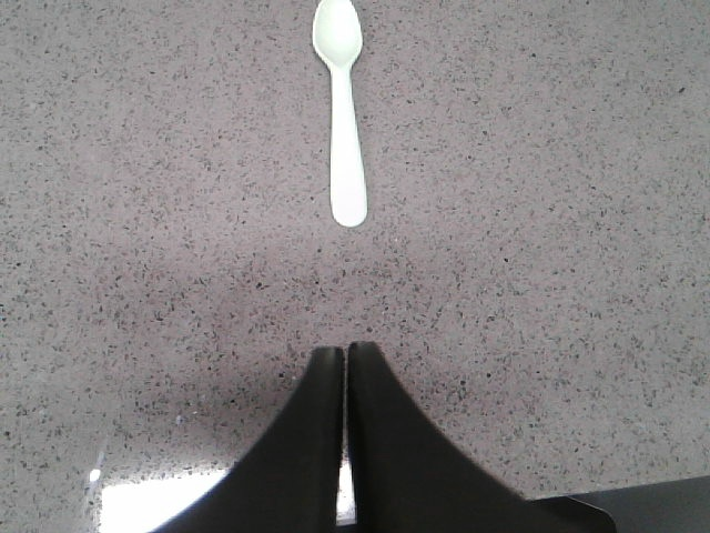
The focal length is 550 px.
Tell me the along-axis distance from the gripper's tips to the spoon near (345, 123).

24 centimetres

